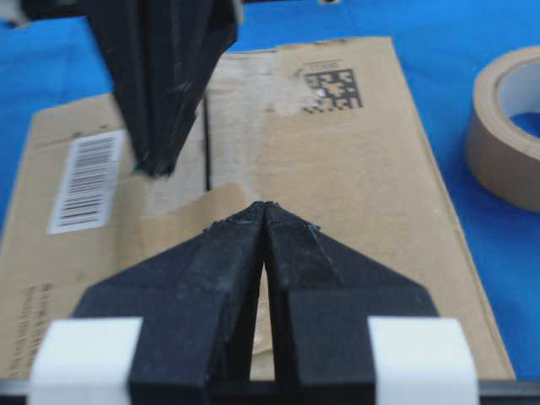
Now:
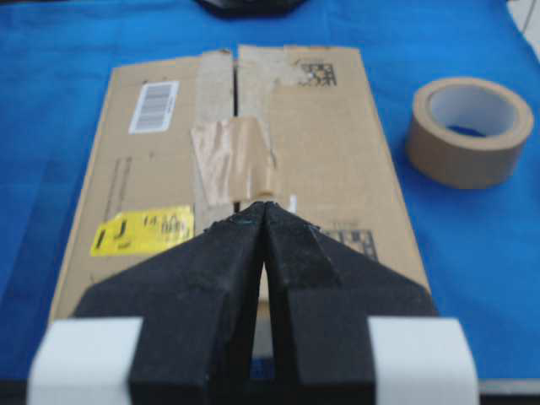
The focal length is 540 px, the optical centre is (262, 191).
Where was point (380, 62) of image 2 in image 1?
[416, 25]
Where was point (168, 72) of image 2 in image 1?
[107, 113]
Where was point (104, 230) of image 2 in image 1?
out of view
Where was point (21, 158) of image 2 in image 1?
out of view
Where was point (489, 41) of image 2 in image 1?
out of view
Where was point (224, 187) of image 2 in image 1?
hidden
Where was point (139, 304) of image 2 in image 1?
on the gripper
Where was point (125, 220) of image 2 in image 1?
out of view
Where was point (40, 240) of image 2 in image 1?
out of view
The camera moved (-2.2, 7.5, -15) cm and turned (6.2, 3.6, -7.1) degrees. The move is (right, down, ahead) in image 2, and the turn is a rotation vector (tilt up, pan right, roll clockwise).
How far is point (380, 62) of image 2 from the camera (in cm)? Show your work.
Match in image 1: (416, 25)
Lens distortion: small
With the camera's turn undone = (416, 25) rotated by (-6.2, -3.6, 7.1) degrees = (392, 106)
Shift in y = 106 − 62 = 44 px
Pixels from centre = 106 − 191 = -85 px
Depth = (focal length × move down − pixels from centre × move ahead) / shift = (540 × 7.5 − (-85) × (-15)) / 44 = (4050 − 1275) / 44 = 2775 / 44 = 63.1 cm
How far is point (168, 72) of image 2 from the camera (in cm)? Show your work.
Match in image 1: (107, 113)
Lens distortion: small
With the camera's turn undone = (107, 113) rotated by (-6.2, -3.6, 7.1) degrees = (79, 150)
Shift in x = 79 − 168 = -89 px
Pixels from centre = 79 − 262 = -183 px
Depth = (focal length × move right − pixels from centre × move ahead) / shift = (540 × (-2.2) − (-183) × (-15)) / (-89) = (-1188 − 2745) / (-89) = -3933 / (-89) = 44.2 cm
